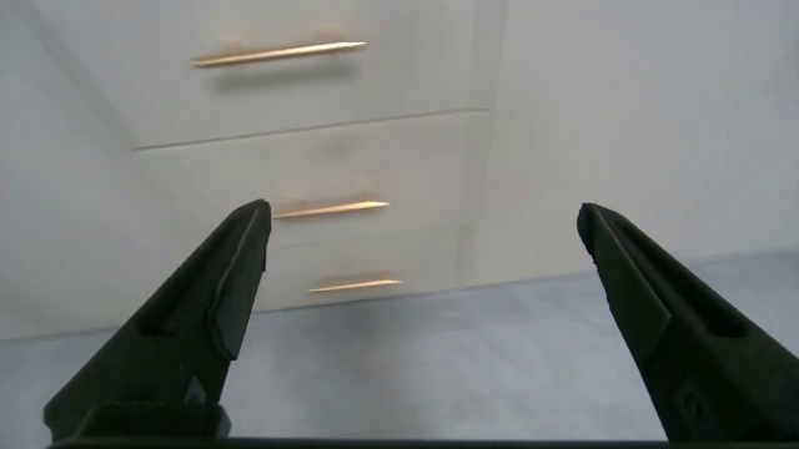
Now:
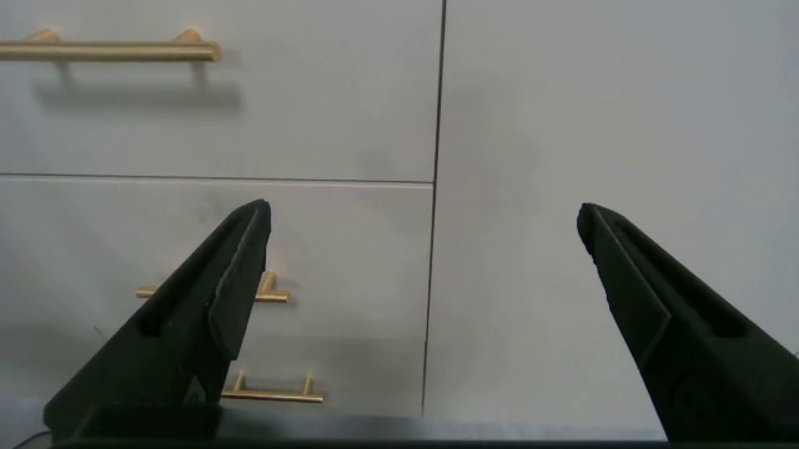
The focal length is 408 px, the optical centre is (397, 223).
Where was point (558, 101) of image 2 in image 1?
[561, 67]
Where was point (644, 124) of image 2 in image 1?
[610, 73]
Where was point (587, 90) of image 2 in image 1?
[577, 59]
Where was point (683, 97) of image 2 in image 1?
[630, 56]
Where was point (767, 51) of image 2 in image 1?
[672, 28]
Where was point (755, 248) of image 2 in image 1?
[680, 139]
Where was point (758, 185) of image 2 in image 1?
[677, 100]
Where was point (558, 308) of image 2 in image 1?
[560, 198]
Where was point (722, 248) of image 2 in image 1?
[660, 142]
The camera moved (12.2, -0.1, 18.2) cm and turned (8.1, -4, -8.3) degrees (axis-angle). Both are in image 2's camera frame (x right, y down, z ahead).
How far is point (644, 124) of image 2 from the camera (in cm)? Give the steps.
In image 1: (610, 73)
Lens distortion: small
With the camera's turn undone = (610, 73) rotated by (-8.1, 4, 8.3) degrees = (655, 165)
Shift in y = 165 - 124 = 41 px
Pixels from centre = 165 - 223 = -58 px
Depth = (focal length * move down - pixels from centre * move ahead) / shift = (408 * (-0.1) - (-58) * 18.2) / 41 = (-40.8 - (-1055.6)) / 41 = 1014.8 / 41 = 24.8 cm
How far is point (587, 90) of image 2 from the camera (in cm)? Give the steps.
In image 1: (577, 59)
Lens distortion: small
With the camera's turn undone = (577, 59) rotated by (-8.1, 4, 8.3) degrees = (622, 147)
Shift in y = 147 - 90 = 57 px
Pixels from centre = 147 - 223 = -76 px
Depth = (focal length * move down - pixels from centre * move ahead) / shift = (408 * (-0.1) - (-76) * 18.2) / 57 = (-40.8 - (-1383.2)) / 57 = 1342.4 / 57 = 23.6 cm
